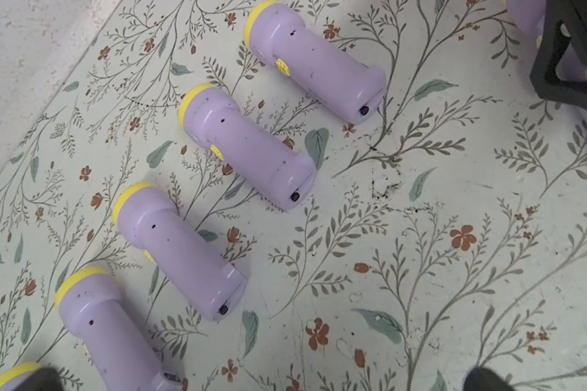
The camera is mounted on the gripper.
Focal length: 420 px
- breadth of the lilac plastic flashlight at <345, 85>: 3.5 cm
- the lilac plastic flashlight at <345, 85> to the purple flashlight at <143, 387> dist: 23.4 cm
